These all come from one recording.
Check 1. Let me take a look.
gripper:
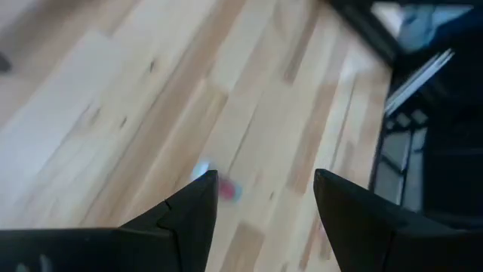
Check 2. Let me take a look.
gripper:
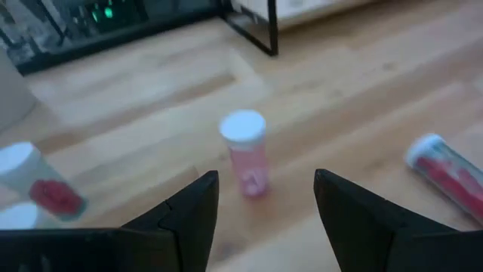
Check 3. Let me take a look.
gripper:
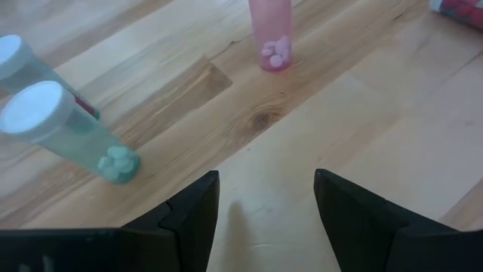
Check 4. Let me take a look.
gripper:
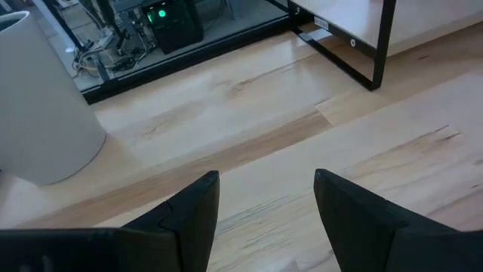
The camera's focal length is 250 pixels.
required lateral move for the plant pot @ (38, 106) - Left
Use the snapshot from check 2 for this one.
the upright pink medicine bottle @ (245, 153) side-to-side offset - Left by 9 millimeters
